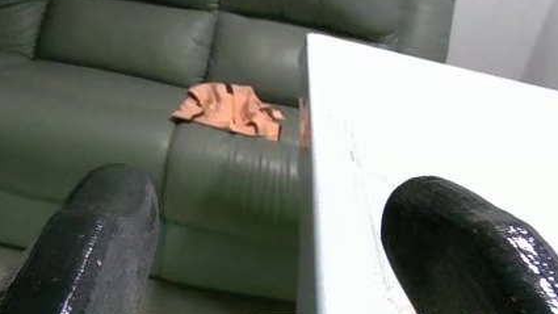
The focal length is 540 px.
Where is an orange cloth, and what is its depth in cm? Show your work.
Position in the image: (226, 111)
Opposite edges: (185, 97), (283, 118)
Size in pixels = sqrt((283 - 185)^2 + (118 - 97)^2) = 100 px
Physical size ≈ 24.1 cm
Depth = focal length * physical size / size in pixels = 540 * 24.1 / 100 = 130.1 cm
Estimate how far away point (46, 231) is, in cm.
7.4
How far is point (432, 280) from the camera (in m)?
0.088
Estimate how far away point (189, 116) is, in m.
1.141
